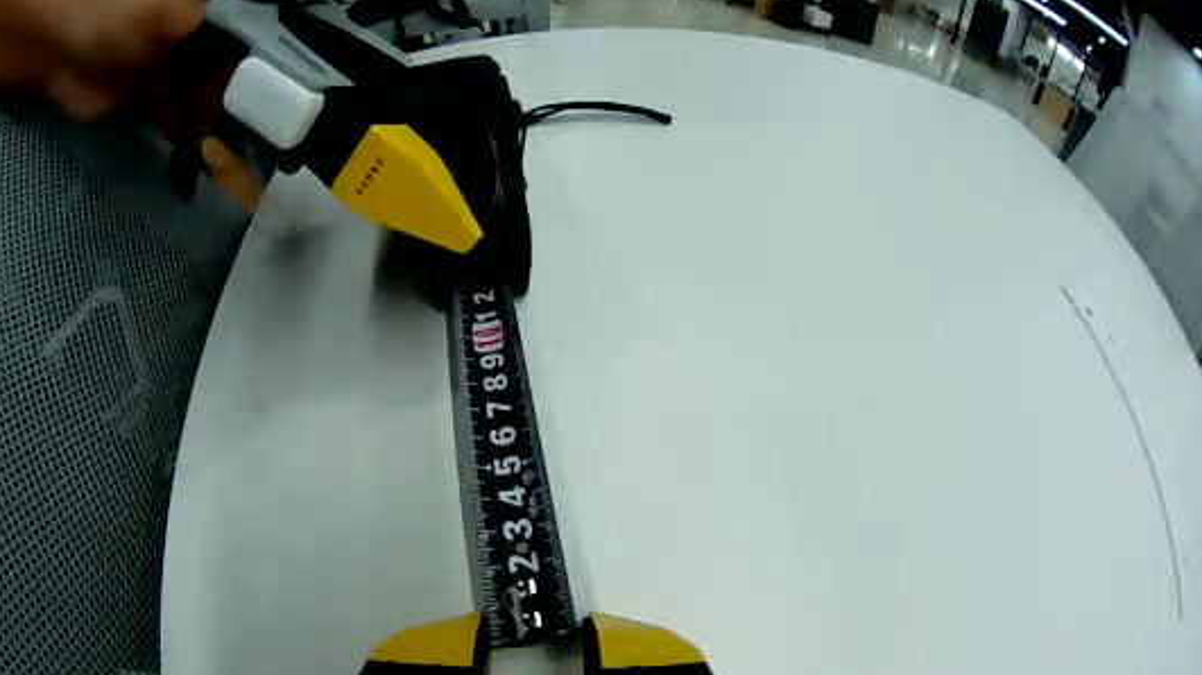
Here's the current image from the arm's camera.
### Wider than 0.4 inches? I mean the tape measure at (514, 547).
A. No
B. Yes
B

